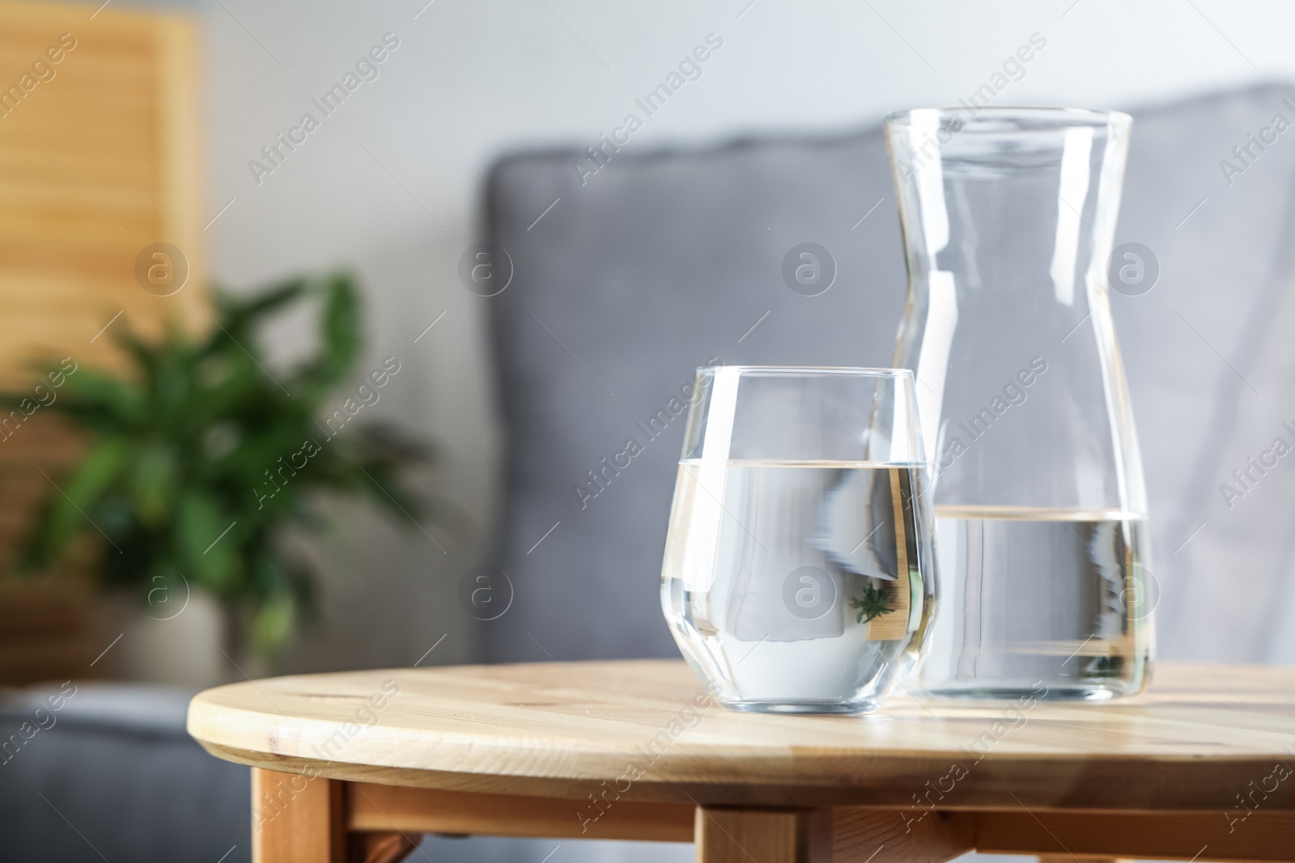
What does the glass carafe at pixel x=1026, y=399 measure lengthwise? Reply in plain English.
The longest visible dimension of the glass carafe at pixel x=1026, y=399 is 20 centimetres.
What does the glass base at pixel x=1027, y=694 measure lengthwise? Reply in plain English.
The longest visible dimension of the glass base at pixel x=1027, y=694 is 7 centimetres.
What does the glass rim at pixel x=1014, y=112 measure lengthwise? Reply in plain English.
The longest visible dimension of the glass rim at pixel x=1014, y=112 is 8 centimetres.
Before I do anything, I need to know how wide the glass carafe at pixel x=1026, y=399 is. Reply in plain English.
The glass carafe at pixel x=1026, y=399 is roughly 7 centimetres across.
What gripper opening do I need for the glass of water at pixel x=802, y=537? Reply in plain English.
The glass of water at pixel x=802, y=537 measures 8 centimetres across.
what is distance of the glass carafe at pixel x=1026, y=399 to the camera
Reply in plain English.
The camera is separated from the glass carafe at pixel x=1026, y=399 by 73 centimetres.
